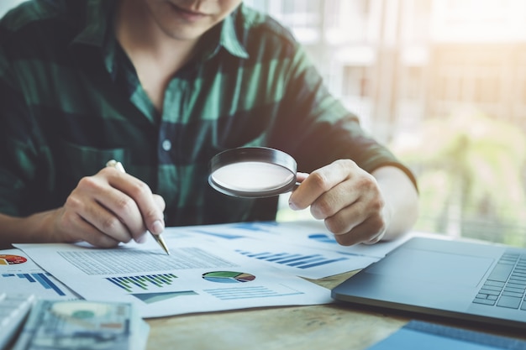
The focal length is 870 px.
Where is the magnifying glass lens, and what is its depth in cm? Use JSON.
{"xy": [252, 172], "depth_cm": 92.6}
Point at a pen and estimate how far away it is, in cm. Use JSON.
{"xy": [154, 236], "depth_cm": 100.1}
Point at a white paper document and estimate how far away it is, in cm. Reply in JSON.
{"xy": [173, 277], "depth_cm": 89.0}
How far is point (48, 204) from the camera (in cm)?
133.1
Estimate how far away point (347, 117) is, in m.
1.384
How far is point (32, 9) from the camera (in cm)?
131.2
